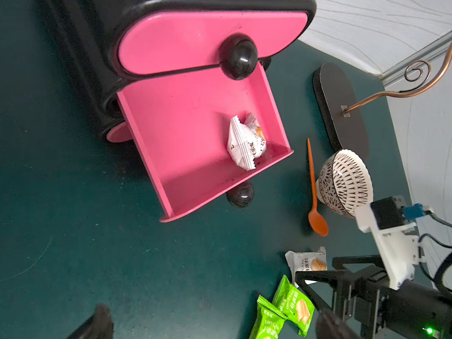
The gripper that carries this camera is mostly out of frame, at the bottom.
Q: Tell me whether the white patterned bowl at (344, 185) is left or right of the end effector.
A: right
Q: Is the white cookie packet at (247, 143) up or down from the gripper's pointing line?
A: up
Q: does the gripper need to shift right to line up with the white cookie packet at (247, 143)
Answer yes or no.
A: yes
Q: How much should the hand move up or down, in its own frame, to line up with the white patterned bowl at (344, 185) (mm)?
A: down 91
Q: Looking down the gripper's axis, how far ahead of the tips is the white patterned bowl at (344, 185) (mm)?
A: 329
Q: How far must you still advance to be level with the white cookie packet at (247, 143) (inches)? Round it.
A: 7
